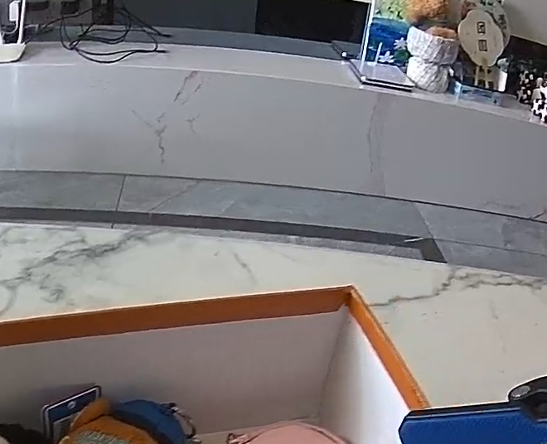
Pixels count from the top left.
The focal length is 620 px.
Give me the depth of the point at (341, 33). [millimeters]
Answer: Maybe 1766 mm.
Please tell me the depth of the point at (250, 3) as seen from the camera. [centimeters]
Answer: Roughly 169.1 cm from the viewpoint.
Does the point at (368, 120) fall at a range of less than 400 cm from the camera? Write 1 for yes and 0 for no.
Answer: 1
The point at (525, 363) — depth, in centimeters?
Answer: Depth: 51.7 cm.
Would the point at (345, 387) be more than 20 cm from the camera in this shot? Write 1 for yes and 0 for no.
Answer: 1
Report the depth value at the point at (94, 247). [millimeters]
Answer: Somewhere near 573 mm.
